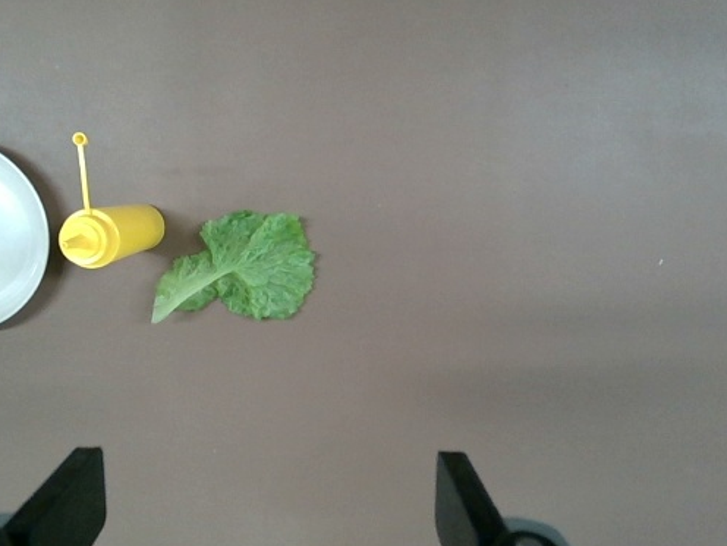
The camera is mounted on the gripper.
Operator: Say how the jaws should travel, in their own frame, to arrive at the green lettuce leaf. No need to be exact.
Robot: left: 42 mm, up: 4 mm, forward: 409 mm
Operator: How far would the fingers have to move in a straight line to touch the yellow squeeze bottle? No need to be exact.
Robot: 321 mm
